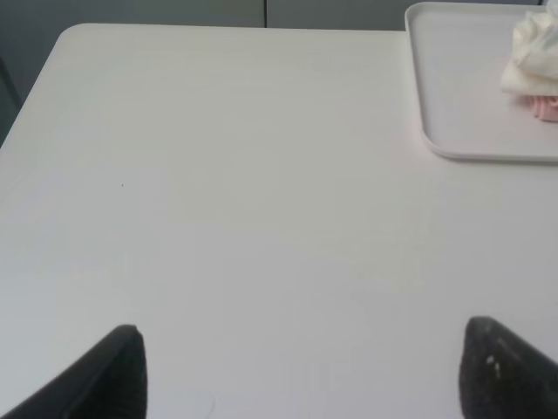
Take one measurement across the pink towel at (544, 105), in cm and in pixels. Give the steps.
Real span ≈ 2.4 cm
Edge pixels: (544, 96), (544, 120)
Span in pixels = 120 - 96 = 24 px
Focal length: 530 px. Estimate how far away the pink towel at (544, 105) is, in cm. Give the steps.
Distance from the camera = focal length * real span / span in pixels = 530 * 2.4 / 24 = 53.0 cm
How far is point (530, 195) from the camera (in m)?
0.48
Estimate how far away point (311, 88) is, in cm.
57.5
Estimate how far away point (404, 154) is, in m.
0.52
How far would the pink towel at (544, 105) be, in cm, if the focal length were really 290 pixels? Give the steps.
Distance from the camera = focal length * real span / span in pixels = 290 * 2.4 / 24 = 29.0 cm
